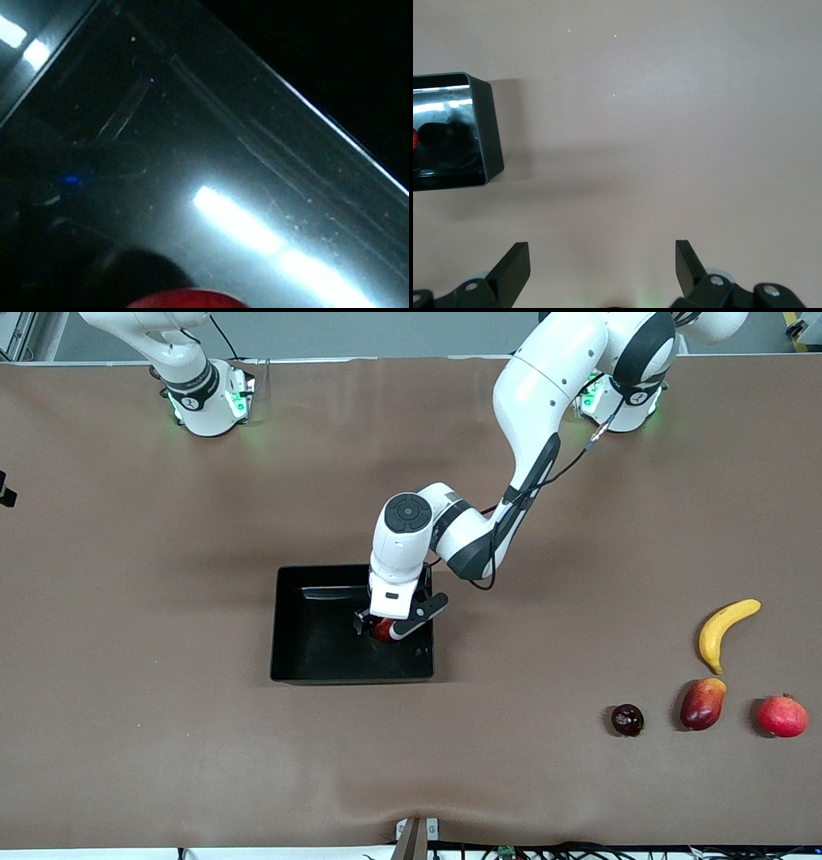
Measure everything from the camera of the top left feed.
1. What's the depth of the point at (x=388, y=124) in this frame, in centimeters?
19.3 centimeters, roughly.
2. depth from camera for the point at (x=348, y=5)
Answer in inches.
It's roughly 6.0 inches from the lens.
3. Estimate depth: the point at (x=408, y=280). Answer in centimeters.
Roughly 22.7 centimeters from the viewpoint.
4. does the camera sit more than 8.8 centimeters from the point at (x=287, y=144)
yes
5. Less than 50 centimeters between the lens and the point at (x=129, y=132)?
yes
